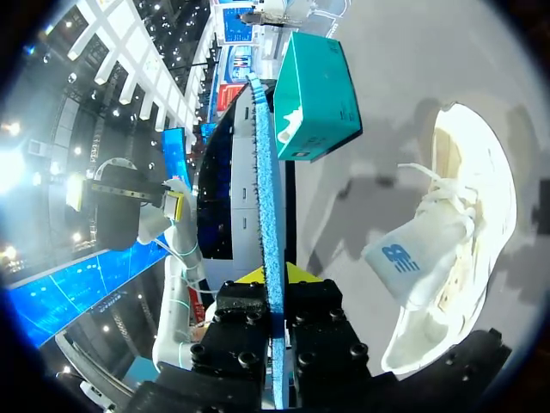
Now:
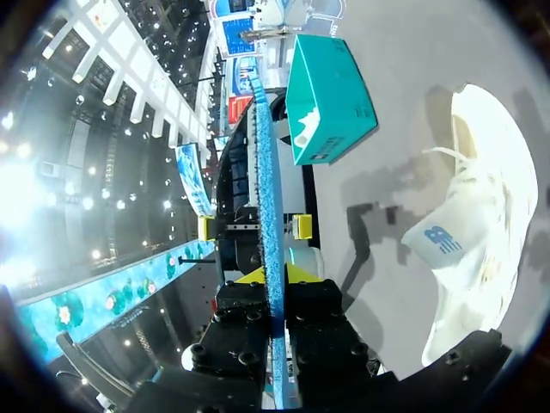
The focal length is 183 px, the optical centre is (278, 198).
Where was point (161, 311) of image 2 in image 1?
[139, 296]
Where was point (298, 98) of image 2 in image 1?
[286, 94]
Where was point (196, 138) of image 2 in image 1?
[183, 122]
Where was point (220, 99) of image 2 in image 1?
[211, 85]
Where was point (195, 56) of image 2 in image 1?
[191, 40]
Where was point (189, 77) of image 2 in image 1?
[183, 60]
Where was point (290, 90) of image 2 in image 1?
[279, 86]
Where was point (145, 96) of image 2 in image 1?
[137, 77]
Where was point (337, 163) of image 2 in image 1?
[317, 161]
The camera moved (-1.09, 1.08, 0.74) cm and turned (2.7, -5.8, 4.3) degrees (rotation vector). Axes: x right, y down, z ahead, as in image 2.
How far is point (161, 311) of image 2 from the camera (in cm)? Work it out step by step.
Same point in image 1: (139, 296)
Lens distortion: too large to triangulate
Estimated depth ~ 468.8 cm
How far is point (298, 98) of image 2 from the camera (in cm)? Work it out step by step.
Same point in image 1: (286, 94)
Lens distortion: too large to triangulate
Estimated depth ~ 67.5 cm
